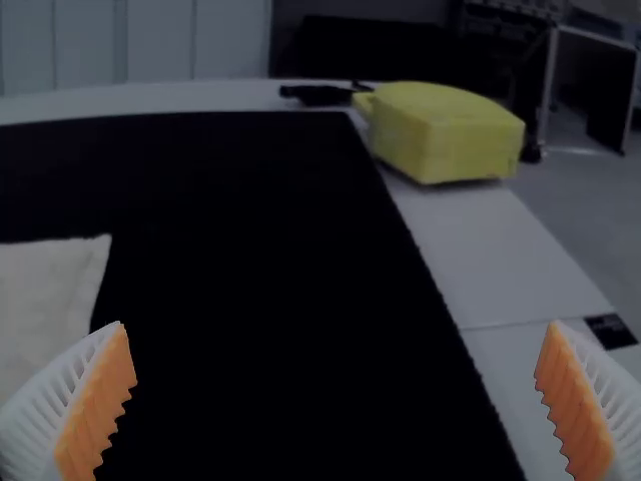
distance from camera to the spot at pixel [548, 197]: 2.53 m.
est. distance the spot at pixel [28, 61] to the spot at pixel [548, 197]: 3.44 m.
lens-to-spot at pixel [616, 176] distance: 2.93 m.
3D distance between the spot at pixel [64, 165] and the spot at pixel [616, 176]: 3.13 m.
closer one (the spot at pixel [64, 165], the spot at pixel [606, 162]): The spot at pixel [64, 165].
